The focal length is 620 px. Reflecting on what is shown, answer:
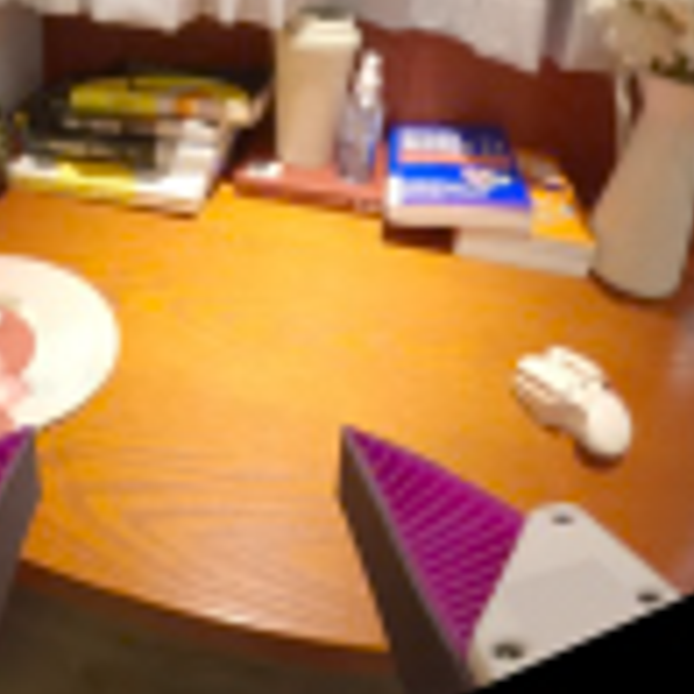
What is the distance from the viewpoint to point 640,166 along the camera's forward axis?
1.766 feet

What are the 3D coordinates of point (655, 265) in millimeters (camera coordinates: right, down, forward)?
(314, -59, 561)

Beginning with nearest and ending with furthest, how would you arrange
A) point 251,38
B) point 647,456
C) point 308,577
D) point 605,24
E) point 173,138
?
point 308,577, point 647,456, point 605,24, point 173,138, point 251,38

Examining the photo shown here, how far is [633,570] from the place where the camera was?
3.75 inches

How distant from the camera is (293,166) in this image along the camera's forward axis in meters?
0.65

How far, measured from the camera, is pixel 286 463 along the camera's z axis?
0.38 meters

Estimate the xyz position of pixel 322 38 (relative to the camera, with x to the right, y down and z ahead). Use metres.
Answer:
(-0.014, -0.294, 0.549)

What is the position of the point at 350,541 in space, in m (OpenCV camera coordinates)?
(0.007, 0.113, 0.347)

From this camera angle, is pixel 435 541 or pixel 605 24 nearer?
pixel 435 541

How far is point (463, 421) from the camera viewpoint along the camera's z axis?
0.43 m

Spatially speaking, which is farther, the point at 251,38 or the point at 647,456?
the point at 251,38

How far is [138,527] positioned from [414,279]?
0.33 meters

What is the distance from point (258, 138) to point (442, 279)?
29.7 centimetres

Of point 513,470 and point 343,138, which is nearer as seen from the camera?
point 513,470

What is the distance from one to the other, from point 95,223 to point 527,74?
1.722ft

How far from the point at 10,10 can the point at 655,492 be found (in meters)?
0.83

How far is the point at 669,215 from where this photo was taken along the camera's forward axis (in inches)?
21.13

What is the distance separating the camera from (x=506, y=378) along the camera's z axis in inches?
18.73

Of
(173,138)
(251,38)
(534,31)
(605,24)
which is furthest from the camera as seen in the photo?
(251,38)

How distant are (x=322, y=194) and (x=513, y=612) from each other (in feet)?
1.87

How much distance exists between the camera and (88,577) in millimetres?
296

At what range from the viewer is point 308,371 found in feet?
1.48

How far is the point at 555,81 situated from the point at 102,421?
62.5cm
